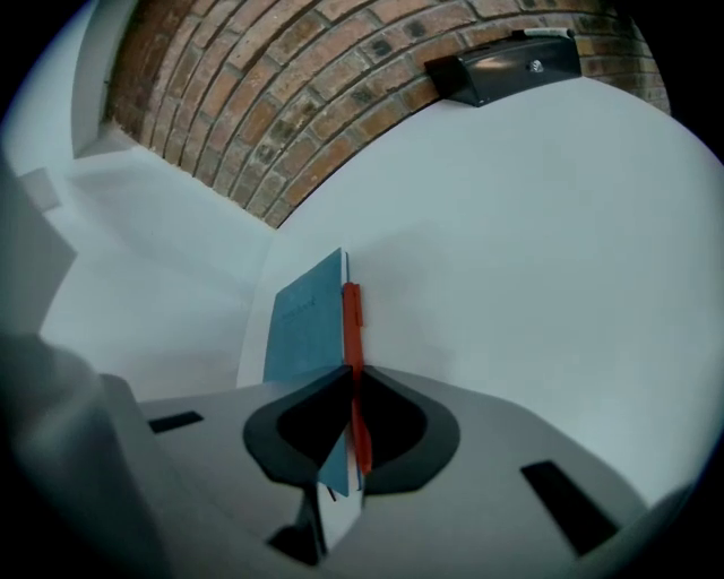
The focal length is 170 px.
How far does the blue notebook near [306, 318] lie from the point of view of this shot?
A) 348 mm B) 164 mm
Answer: B
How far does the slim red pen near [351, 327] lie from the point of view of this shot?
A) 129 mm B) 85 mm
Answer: A
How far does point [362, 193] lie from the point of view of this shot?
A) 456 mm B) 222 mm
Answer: B
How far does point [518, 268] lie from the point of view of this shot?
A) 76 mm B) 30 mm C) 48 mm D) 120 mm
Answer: A
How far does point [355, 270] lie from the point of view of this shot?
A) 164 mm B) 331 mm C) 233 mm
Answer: A
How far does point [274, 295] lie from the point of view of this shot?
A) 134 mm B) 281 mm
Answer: B
